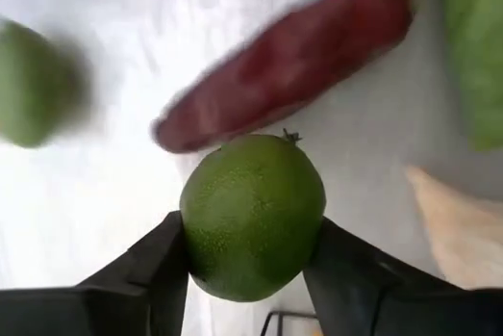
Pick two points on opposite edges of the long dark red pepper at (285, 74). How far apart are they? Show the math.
Physical size ≈ 3.4 cm
Opposite edges: (260, 35), (305, 103)
Size in pixels = √((305 − 260)² + (103 − 35)²) = 82 px
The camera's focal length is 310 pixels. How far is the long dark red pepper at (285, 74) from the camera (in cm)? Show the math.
Depth = focal length × physical size / size in pixels = 310 × 3.4 / 82 = 12.9 cm
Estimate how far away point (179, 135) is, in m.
0.152
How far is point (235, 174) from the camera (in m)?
0.090
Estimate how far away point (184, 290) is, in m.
0.087
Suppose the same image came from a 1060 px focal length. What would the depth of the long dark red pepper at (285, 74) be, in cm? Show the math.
Depth = focal length × physical size / size in pixels = 1060 × 3.4 / 82 = 44.0 cm
